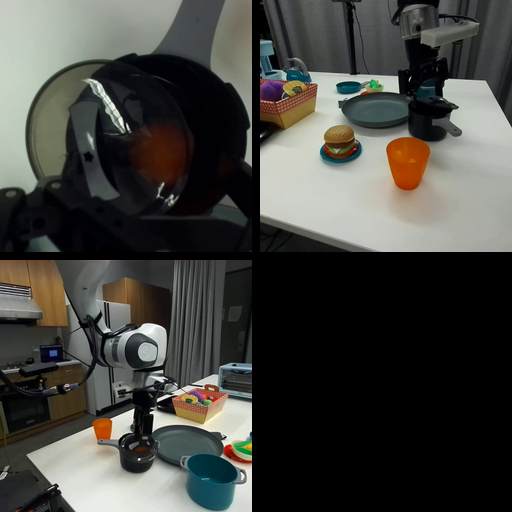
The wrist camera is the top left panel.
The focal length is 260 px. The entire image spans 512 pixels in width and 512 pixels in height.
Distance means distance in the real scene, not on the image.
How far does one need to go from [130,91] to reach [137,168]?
49 millimetres

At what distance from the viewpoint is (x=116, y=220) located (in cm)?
8.7

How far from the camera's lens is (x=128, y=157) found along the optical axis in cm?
16.3

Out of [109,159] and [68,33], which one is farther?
[68,33]

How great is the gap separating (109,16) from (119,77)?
9.9 cm

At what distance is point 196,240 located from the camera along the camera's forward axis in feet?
0.291

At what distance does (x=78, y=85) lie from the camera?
0.530 feet

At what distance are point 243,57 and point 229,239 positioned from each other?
192 mm

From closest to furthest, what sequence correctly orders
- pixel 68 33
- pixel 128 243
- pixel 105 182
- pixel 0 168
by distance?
pixel 128 243
pixel 105 182
pixel 68 33
pixel 0 168

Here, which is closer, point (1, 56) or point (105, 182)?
point (105, 182)

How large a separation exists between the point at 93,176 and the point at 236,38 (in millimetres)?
176

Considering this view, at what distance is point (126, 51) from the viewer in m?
0.237

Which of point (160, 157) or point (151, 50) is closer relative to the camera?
point (160, 157)

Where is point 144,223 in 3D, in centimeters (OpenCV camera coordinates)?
(0.7, 3.6, 9.5)

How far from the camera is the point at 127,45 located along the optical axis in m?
0.236

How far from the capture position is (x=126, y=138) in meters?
0.162

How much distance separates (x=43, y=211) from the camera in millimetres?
109

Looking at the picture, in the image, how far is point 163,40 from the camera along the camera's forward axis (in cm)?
23.4

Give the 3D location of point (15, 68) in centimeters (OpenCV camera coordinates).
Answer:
(-10.7, -5.5, 23.8)

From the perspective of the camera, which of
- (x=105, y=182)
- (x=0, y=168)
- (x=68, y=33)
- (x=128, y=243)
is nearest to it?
(x=128, y=243)

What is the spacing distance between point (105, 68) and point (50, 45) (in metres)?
0.103

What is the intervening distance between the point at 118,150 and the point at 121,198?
0.031 meters

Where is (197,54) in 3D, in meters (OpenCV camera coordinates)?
(0.062, -0.063, 0.236)
